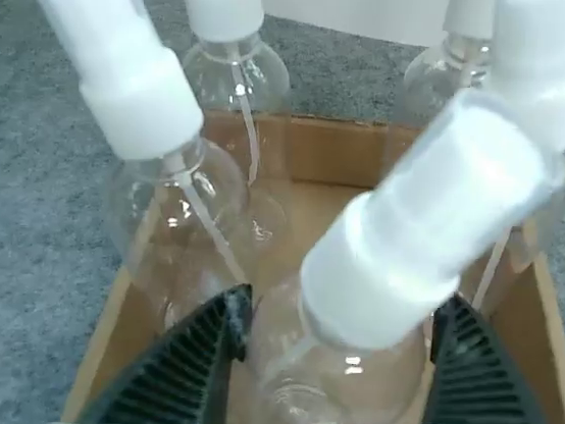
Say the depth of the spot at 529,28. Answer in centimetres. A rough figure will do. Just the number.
9
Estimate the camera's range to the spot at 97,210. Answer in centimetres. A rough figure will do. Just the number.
24
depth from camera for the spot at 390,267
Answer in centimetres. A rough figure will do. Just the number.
8
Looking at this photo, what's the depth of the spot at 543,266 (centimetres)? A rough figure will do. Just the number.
17
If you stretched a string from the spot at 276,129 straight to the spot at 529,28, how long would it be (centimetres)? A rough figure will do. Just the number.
10
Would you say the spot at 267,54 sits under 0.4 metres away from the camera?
Yep
